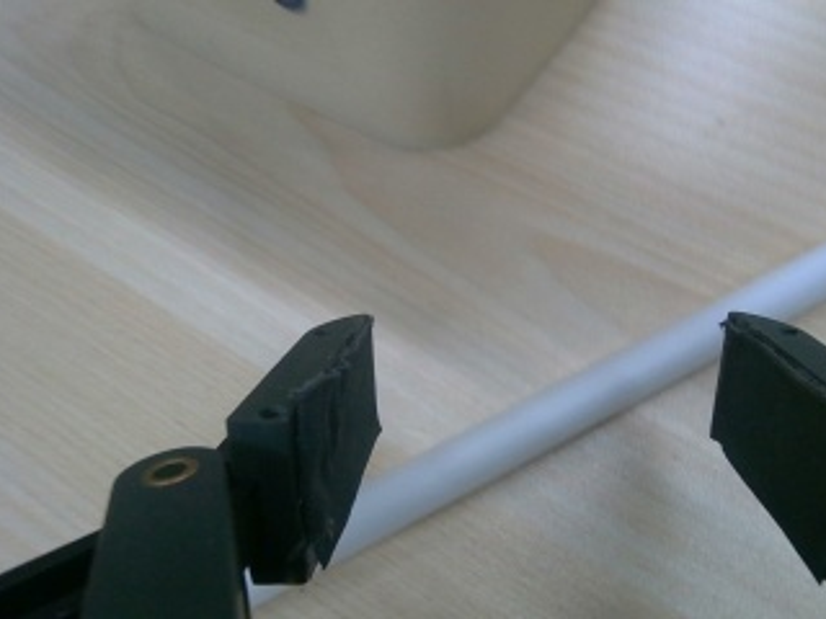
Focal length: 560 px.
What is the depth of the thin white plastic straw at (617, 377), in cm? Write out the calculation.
True size: about 1.2 cm
Opposite edges: (608, 360), (632, 406)
Apparent size = sqrt((632 - 608)^2 + (406 - 360)^2) = 52 px
Depth = focal length * true size / apparent size = 560 * 1.2 / 52 = 12.9 cm
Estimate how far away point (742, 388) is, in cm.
8.8
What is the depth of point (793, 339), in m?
0.084
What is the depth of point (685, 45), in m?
0.183
